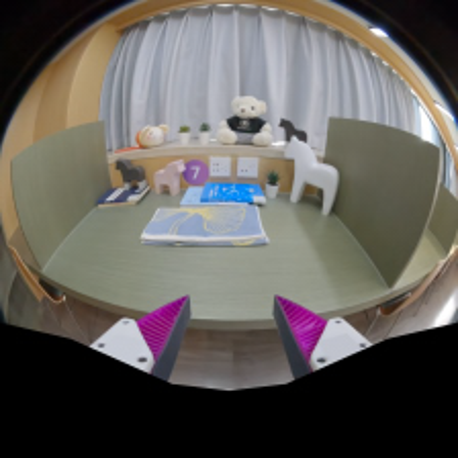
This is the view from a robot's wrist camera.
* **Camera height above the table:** 296mm
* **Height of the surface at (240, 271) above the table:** 0mm
